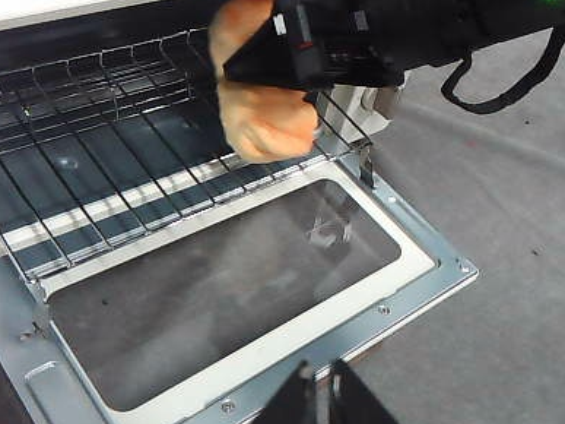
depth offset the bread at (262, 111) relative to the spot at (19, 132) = -84 mm
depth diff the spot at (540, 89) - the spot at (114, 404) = 327 mm
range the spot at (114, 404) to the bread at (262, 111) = 190 mm
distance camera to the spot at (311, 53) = 353 mm
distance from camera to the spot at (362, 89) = 509 mm
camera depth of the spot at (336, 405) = 100 mm
